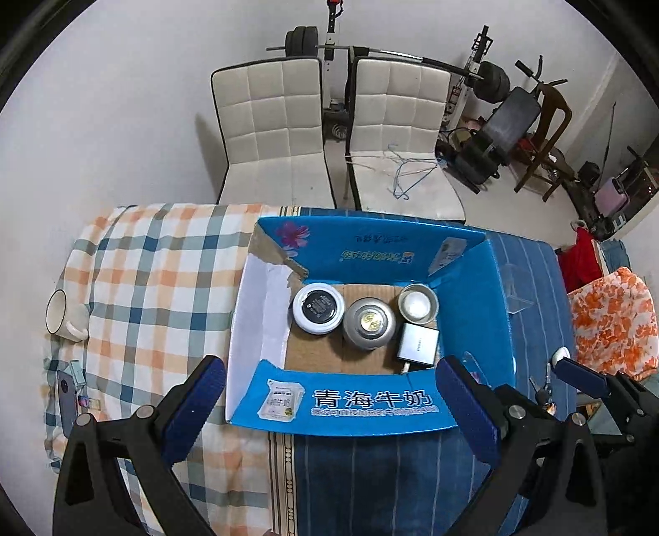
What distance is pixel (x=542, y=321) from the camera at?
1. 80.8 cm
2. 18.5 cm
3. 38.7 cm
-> 3
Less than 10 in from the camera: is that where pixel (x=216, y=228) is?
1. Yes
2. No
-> 2
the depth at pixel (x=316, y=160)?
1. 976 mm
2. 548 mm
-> 1
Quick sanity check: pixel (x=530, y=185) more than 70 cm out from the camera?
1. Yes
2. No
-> 1
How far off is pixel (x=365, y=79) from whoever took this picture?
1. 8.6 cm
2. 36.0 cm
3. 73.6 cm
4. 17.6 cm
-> 3
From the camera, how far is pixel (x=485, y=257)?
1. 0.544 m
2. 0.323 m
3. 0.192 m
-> 2
